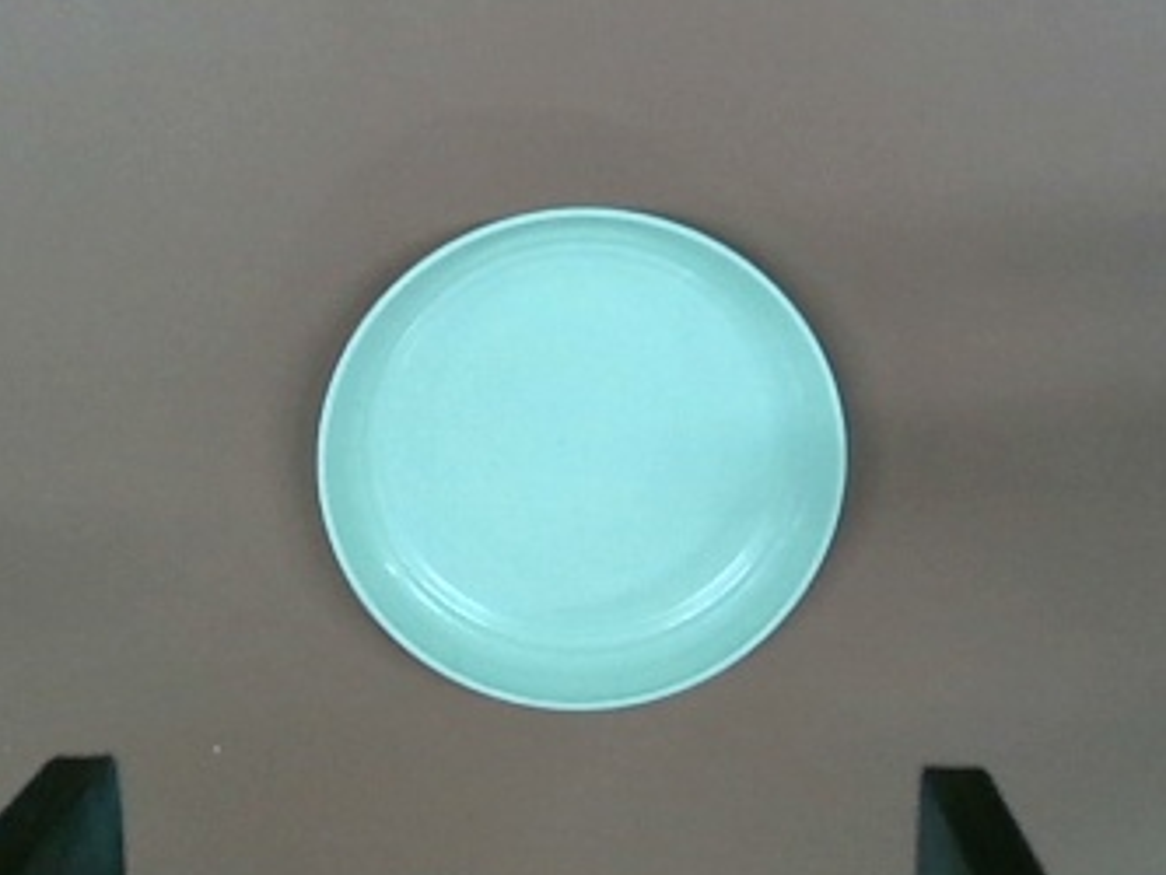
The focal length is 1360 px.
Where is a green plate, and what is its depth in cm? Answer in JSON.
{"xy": [583, 456], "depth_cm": 53.0}
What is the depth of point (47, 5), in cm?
48.8
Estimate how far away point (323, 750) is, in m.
0.557
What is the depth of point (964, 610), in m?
0.555
